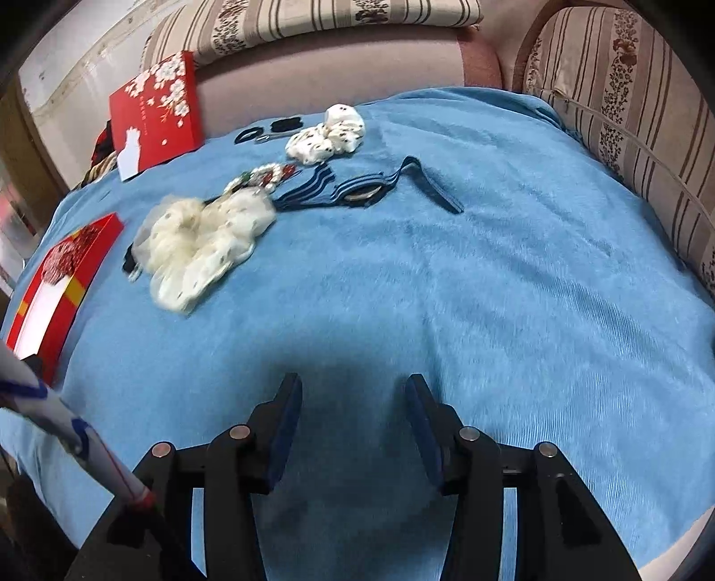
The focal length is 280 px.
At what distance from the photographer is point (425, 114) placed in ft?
1.05

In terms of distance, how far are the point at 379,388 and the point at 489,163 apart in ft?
0.80

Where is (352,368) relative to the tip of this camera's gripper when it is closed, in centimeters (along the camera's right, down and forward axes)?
(-0.1, -0.6, 0.7)

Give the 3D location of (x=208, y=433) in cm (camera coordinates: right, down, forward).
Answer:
(-7.9, 6.8, 12.3)

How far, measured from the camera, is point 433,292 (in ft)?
0.51

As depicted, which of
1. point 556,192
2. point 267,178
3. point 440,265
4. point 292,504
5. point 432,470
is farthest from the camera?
point 267,178

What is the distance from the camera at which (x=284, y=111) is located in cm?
44.1

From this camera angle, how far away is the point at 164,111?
0.33 meters

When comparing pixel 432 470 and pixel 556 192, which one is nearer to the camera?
pixel 432 470

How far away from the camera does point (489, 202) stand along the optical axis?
0.19 meters

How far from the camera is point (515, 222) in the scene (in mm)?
176

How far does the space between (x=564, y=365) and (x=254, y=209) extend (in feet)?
0.77

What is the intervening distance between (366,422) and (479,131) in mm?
339

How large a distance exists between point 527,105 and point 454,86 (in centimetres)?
15.1

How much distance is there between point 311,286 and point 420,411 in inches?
4.16

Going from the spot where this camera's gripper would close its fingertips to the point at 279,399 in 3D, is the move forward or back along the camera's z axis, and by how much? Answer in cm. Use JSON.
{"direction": "back", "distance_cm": 3.3}

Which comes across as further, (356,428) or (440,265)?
(440,265)

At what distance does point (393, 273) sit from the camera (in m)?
0.17

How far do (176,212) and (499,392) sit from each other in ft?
0.86

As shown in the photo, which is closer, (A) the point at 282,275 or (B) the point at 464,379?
(B) the point at 464,379

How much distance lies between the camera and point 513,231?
0.17 m

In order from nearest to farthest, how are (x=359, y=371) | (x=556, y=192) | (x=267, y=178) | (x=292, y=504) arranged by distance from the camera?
1. (x=292, y=504)
2. (x=359, y=371)
3. (x=556, y=192)
4. (x=267, y=178)

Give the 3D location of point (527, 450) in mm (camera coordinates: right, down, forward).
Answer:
(57, 47, 68)

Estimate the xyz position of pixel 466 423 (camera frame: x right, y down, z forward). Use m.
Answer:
(0.051, 0.051, 0.108)

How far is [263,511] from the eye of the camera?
0.323ft

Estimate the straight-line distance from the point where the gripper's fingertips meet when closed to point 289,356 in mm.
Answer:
40

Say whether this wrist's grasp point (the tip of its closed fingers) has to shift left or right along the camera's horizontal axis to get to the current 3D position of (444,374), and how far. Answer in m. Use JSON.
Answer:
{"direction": "right", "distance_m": 0.043}
